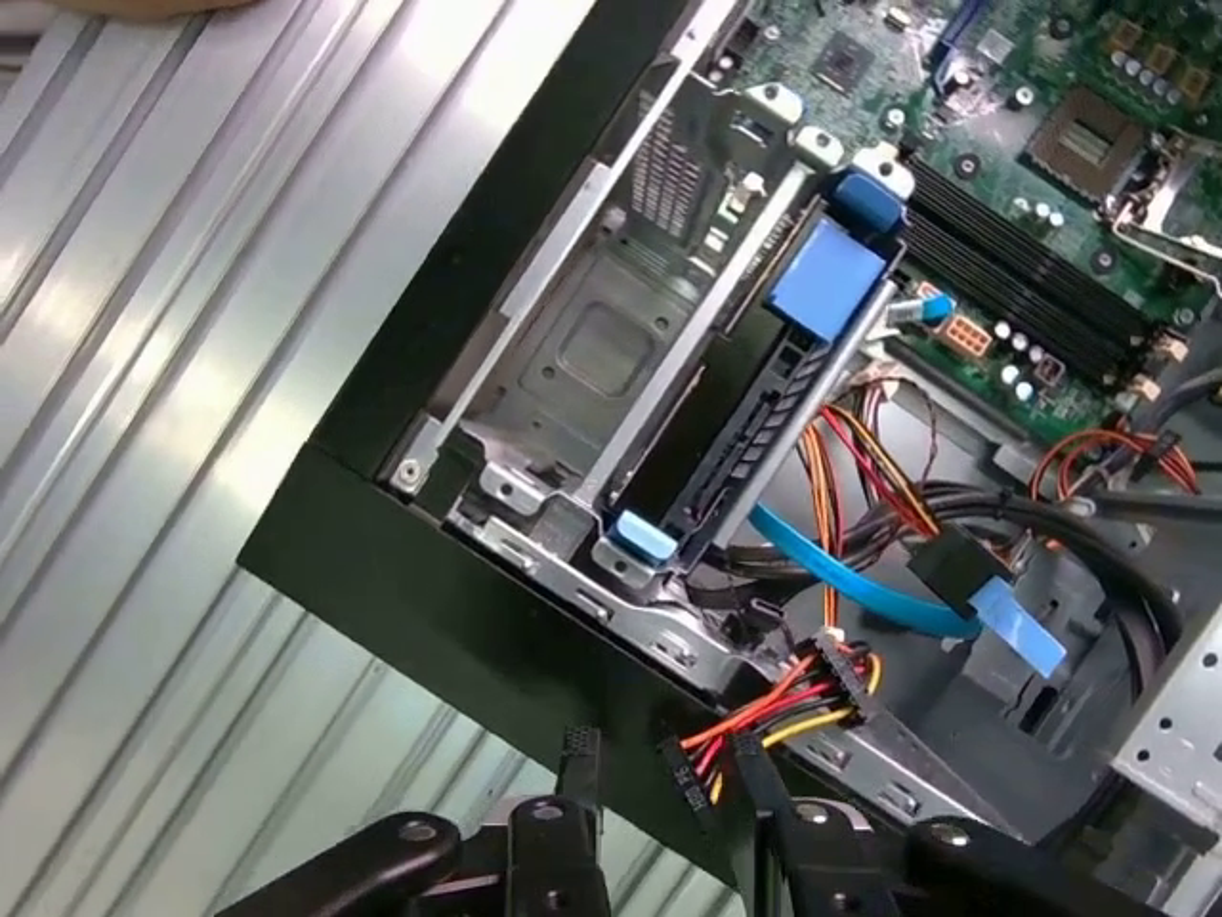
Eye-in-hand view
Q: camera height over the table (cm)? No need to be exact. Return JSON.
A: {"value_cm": 36}
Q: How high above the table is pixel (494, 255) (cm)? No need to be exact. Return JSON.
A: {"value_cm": 17}
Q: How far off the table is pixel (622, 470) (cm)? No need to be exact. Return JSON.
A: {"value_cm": 15}
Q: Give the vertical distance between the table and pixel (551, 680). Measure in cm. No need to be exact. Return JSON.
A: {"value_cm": 17}
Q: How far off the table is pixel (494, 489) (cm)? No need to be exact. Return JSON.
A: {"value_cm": 16}
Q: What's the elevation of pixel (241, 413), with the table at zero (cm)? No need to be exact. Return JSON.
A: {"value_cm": 0}
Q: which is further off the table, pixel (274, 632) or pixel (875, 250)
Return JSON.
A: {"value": "pixel (875, 250)"}
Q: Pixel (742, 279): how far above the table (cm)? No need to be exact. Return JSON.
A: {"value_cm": 15}
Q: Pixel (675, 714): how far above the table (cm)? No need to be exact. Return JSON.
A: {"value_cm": 17}
